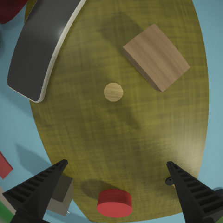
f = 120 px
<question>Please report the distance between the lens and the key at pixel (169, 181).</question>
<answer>Roughly 14.0 centimeters.</answer>
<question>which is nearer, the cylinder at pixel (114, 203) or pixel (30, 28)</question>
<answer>Pixel (30, 28).</answer>
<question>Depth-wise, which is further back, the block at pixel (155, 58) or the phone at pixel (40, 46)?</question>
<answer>The phone.</answer>
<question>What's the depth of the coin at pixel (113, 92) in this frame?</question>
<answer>Roughly 11.7 centimeters.</answer>
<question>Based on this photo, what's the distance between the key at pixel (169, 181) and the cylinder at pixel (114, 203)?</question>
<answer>Roughly 8.3 centimeters.</answer>
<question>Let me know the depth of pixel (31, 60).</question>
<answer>Roughly 11.0 centimeters.</answer>
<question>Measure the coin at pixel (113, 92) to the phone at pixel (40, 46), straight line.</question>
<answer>Roughly 9.7 centimeters.</answer>
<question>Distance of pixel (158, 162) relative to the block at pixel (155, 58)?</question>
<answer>Roughly 12.0 centimeters.</answer>
